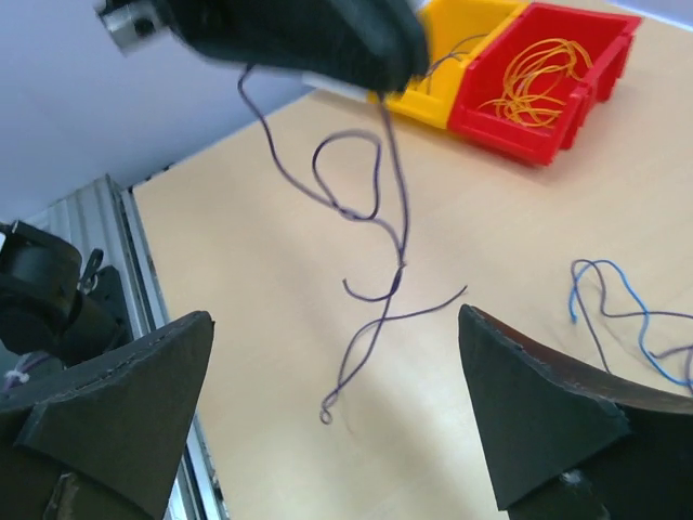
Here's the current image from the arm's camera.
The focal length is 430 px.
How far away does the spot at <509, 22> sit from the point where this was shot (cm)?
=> Around 48.5 cm
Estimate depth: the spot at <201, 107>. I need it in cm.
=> Around 62.4 cm
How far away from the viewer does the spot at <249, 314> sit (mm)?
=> Around 429 mm
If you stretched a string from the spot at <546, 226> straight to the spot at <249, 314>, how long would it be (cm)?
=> Around 30.2 cm
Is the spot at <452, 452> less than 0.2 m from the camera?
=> No
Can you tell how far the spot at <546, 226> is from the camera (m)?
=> Around 0.409 m
